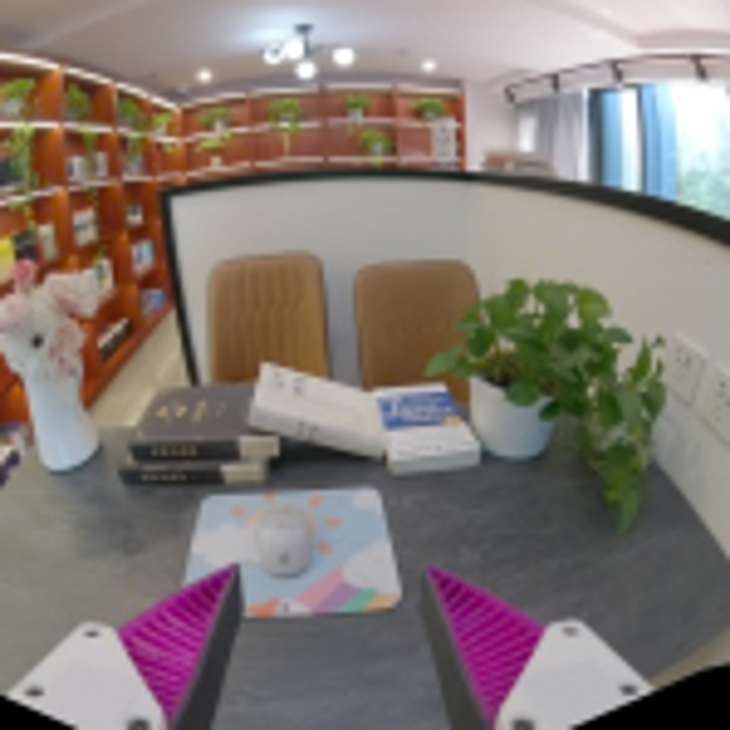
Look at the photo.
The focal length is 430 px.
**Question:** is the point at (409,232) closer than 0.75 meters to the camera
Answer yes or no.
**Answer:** No.

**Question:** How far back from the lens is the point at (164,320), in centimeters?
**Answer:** Around 378.1 centimeters.

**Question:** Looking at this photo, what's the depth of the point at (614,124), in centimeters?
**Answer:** Around 273.5 centimeters.

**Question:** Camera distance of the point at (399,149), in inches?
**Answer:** Around 173.3 inches.

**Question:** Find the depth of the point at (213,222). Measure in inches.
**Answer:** Around 57.5 inches.

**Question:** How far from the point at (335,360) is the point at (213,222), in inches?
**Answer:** Around 28.3 inches.

